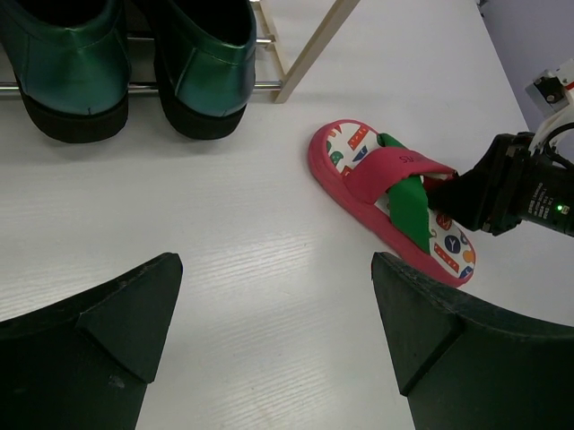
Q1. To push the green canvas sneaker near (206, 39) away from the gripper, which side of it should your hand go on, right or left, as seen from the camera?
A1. right

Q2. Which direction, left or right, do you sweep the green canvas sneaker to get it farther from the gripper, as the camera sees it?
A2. left

